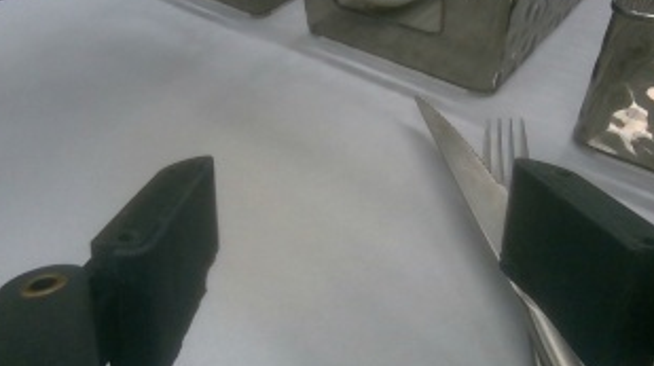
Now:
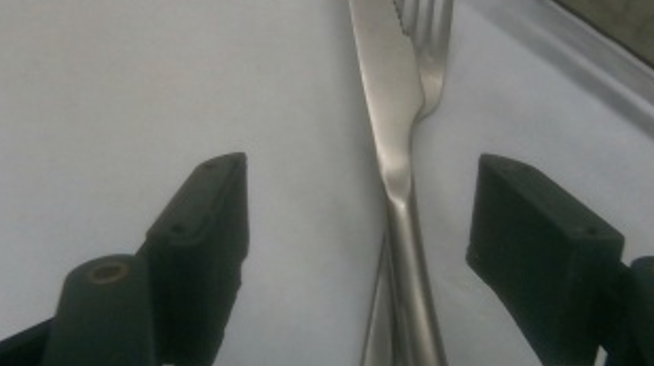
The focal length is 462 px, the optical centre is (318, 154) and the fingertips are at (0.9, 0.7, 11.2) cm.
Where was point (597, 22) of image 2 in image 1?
[645, 163]
